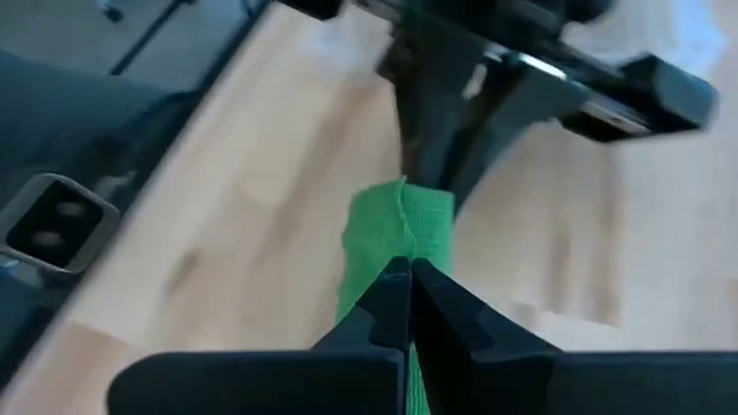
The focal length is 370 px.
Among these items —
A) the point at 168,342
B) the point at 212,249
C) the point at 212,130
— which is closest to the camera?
the point at 168,342

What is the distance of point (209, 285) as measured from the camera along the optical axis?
0.665ft

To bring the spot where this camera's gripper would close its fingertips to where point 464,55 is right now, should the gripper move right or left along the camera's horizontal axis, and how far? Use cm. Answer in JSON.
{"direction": "right", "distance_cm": 2.1}

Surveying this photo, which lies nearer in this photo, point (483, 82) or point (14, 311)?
point (483, 82)

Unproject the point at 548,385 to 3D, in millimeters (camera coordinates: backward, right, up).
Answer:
(-37, 17, -17)

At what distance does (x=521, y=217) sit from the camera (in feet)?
0.632

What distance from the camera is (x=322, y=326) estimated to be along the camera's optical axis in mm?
182

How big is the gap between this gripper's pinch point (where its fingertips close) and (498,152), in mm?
69

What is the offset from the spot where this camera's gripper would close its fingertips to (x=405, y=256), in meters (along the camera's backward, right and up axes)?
(-0.001, -0.002, 0.005)

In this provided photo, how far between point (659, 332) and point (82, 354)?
0.278m

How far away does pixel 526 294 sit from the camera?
0.569 ft

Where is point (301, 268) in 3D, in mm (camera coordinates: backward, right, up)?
(-199, -39, -31)

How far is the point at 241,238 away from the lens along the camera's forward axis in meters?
0.214

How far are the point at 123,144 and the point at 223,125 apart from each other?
0.063m

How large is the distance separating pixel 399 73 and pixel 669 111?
11.0cm

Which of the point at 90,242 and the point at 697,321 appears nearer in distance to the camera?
the point at 697,321

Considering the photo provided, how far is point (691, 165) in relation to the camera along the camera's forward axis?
7.52 inches

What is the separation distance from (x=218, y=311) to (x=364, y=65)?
0.189 meters

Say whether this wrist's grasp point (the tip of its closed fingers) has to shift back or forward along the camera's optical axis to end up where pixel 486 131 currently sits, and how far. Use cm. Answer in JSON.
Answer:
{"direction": "forward", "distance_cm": 3.5}

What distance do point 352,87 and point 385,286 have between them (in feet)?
0.665

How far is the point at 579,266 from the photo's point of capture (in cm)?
17.5

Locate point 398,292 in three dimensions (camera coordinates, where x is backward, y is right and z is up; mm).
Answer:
(-82, 5, -18)

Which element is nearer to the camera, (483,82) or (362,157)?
(483,82)

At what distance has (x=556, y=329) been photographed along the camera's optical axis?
0.164 metres

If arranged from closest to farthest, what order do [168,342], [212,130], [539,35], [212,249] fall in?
[539,35] → [168,342] → [212,249] → [212,130]

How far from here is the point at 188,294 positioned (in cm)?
20.2

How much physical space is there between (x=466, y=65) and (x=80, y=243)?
0.734ft
